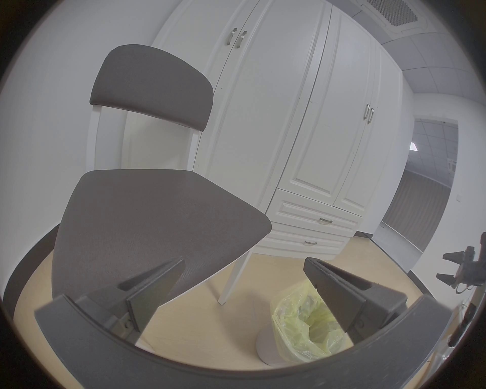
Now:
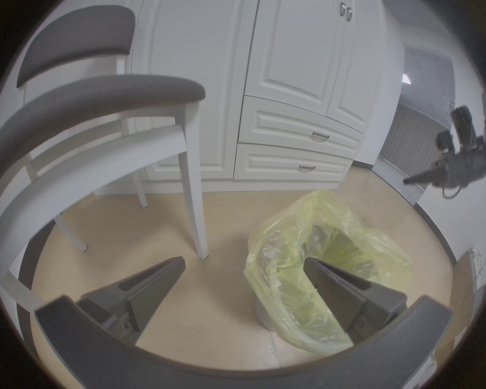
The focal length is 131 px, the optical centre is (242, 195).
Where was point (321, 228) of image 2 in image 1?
[312, 297]
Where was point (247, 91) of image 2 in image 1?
[279, 185]
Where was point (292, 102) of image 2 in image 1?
[309, 196]
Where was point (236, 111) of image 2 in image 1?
[268, 198]
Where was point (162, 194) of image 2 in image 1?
hidden
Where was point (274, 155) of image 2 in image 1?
[287, 231]
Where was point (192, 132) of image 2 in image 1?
hidden
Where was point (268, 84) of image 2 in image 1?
[295, 182]
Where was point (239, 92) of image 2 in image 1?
[273, 185]
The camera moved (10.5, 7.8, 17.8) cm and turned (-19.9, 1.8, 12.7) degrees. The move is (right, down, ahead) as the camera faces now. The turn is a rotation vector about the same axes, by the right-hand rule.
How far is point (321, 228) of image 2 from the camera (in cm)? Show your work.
Same point in image 1: (312, 297)
Lens distortion: too large to triangulate
Estimated depth ~ 21.7 cm
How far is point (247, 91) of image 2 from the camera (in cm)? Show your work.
Same point in image 1: (279, 185)
Lens distortion: too large to triangulate
Estimated depth ~ 39.2 cm
